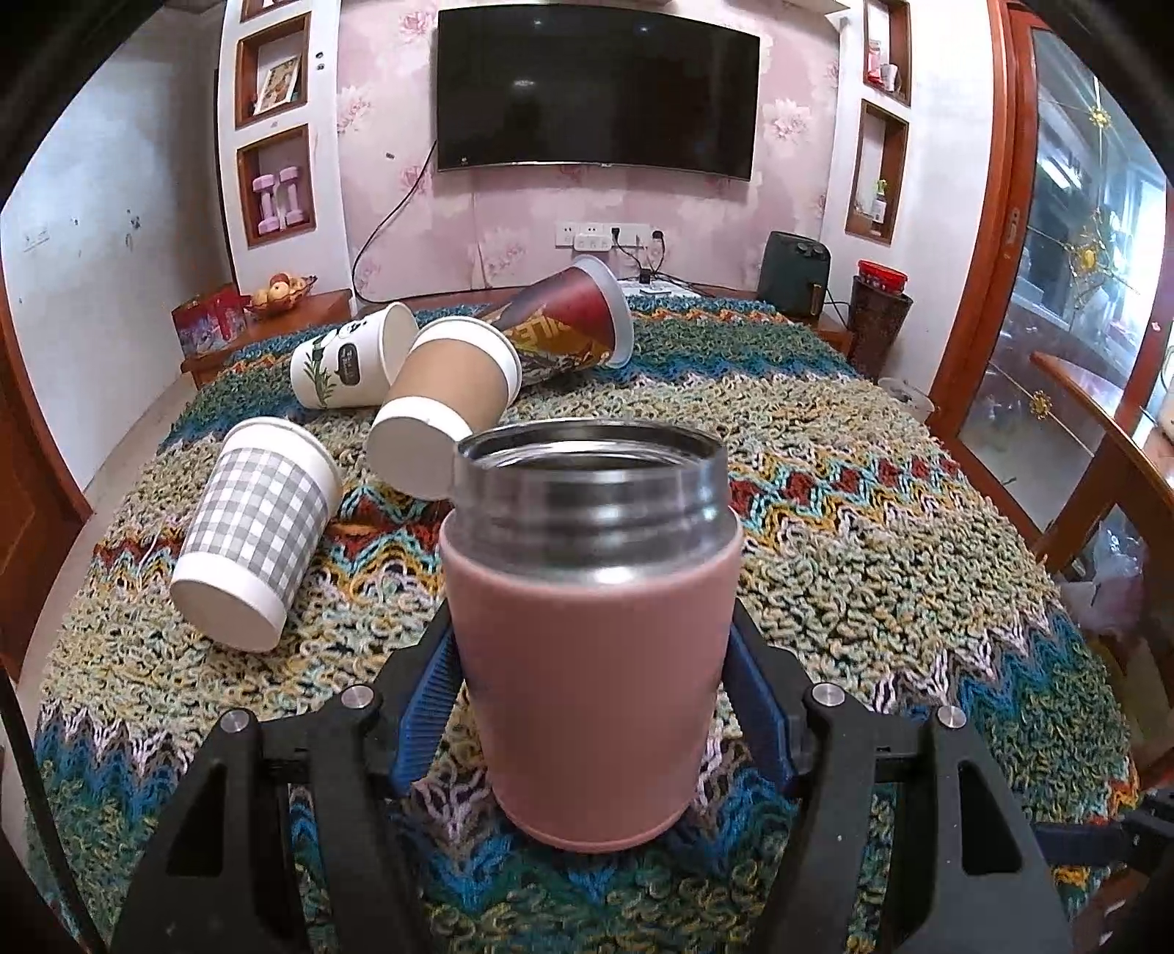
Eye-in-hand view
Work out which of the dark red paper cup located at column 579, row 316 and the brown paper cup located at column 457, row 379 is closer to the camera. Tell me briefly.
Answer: The brown paper cup.
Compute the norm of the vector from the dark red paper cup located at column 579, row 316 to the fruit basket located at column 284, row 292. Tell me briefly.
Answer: roughly 125.2 cm
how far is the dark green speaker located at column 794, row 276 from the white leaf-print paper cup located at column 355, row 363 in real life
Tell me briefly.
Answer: Roughly 152.0 cm in a straight line.
